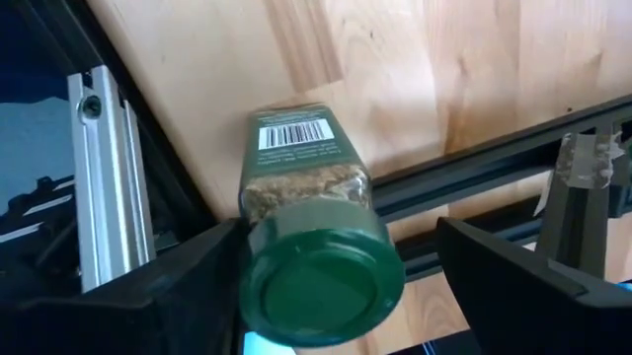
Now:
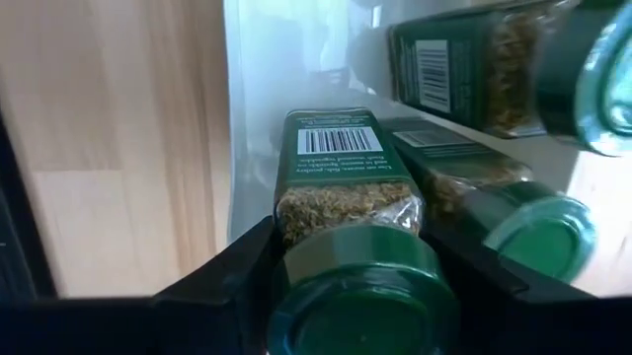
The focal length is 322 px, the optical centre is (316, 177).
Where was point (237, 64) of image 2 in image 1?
out of view
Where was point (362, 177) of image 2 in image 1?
moved
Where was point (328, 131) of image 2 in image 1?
moved
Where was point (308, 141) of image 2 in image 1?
moved
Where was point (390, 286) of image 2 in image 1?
moved
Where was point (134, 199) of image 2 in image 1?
out of view
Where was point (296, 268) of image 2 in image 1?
on the gripper
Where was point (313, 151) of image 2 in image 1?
moved
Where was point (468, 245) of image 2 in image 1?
on the gripper
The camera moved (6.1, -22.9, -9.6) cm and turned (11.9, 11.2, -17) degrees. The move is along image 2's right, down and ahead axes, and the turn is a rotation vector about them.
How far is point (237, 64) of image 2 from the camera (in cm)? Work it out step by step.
In image 1: out of view, so can't triangulate
Depth by eye ≈ 16.5 cm
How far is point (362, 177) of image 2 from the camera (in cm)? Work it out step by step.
In image 1: it moved, so can't triangulate
Depth by eye ≈ 8.8 cm
